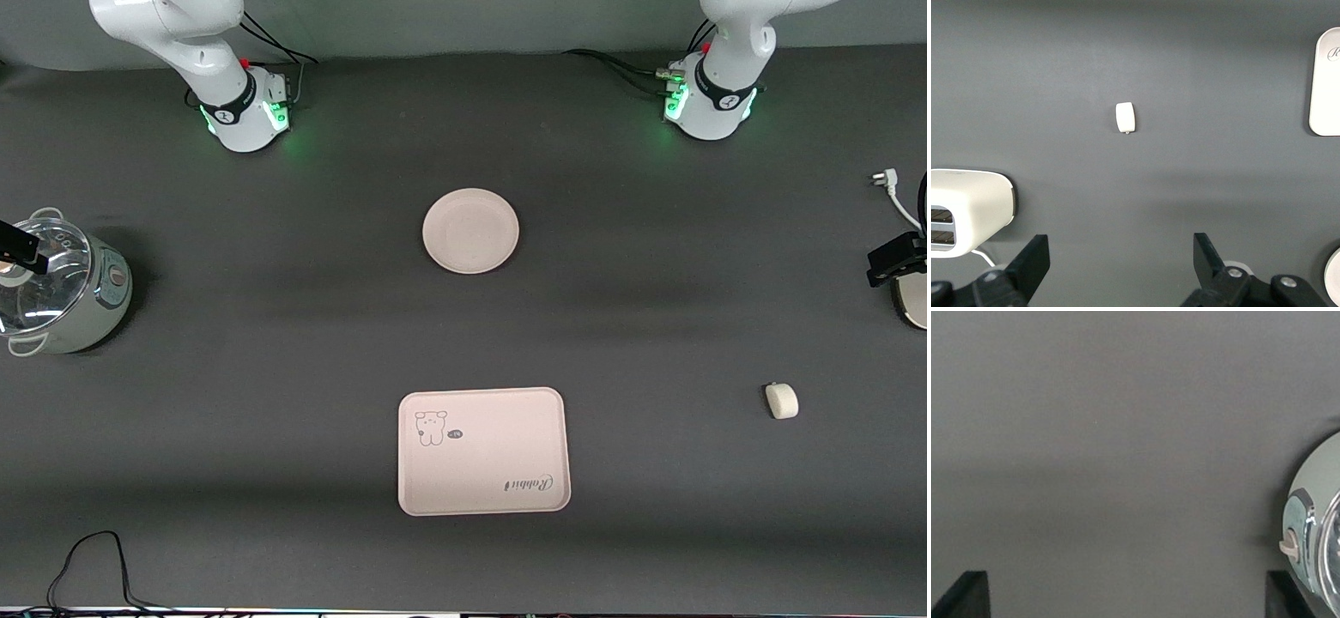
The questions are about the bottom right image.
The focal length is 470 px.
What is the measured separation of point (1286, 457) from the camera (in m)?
0.618

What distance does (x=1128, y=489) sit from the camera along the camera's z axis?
640 mm

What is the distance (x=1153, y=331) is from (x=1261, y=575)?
367 millimetres

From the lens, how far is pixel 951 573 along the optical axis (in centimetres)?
68.7

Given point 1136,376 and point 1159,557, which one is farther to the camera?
point 1159,557

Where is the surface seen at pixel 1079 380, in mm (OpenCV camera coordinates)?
(-73, -108, 602)

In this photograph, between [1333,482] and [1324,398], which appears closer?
[1333,482]

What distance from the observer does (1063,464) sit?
635mm

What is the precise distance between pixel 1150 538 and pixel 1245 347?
0.284 meters

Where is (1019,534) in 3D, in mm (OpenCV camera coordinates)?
(-160, 95, 666)

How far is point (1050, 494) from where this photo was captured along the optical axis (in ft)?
2.123

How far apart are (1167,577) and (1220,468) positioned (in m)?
0.172

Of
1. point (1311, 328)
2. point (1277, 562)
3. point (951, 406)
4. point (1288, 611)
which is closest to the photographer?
point (1288, 611)

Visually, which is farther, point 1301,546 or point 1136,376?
point 1136,376

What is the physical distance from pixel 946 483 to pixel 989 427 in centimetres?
10.2

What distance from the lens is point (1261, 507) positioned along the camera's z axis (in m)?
0.639

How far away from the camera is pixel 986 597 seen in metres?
0.162

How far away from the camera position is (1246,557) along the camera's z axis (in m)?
0.659

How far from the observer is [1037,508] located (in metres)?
0.654

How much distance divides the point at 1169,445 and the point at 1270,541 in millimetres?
195

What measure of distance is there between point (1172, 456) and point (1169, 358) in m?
0.128

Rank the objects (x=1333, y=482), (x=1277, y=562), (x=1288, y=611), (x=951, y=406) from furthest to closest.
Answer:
(x=1277, y=562) → (x=951, y=406) → (x=1333, y=482) → (x=1288, y=611)

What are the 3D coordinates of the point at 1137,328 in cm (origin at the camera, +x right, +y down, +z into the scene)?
(0.2, -17.1, 58.0)
